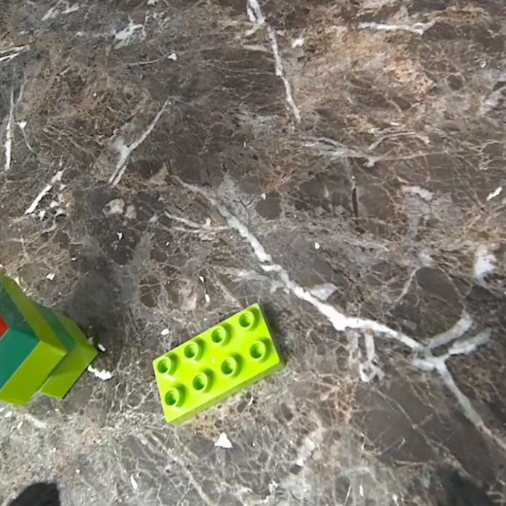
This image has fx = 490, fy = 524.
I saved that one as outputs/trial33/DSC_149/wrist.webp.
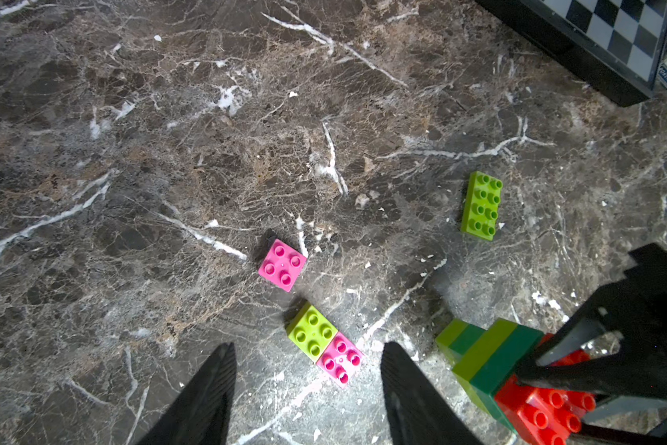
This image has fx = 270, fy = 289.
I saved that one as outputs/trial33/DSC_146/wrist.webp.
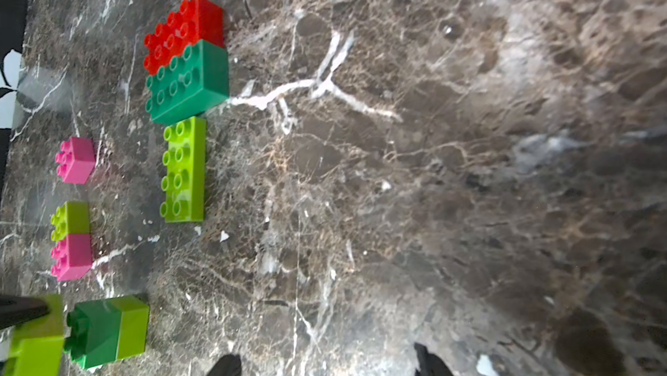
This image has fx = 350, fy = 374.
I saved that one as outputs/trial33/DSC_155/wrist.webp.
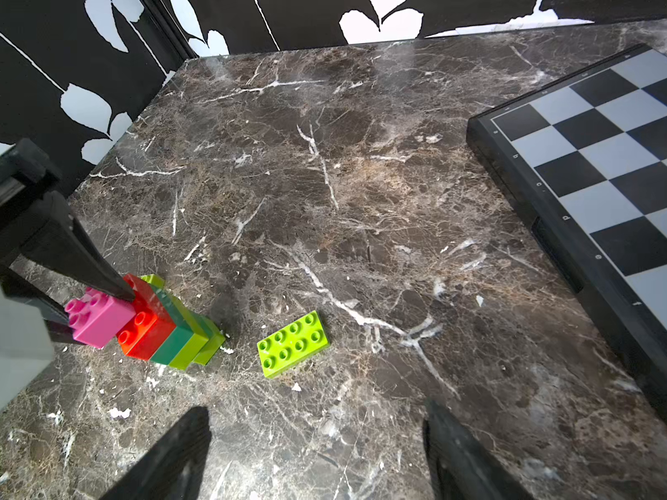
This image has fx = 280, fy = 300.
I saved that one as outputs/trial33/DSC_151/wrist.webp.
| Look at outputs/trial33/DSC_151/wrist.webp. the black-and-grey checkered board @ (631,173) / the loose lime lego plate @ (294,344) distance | 0.28 m |
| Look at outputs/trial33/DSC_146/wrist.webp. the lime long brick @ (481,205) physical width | 0.04 m |
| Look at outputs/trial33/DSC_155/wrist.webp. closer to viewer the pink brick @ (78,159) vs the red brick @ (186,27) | The red brick |
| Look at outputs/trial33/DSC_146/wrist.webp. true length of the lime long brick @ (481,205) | 0.06 m |
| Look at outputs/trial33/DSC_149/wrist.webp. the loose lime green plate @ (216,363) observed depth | 0.25 m |
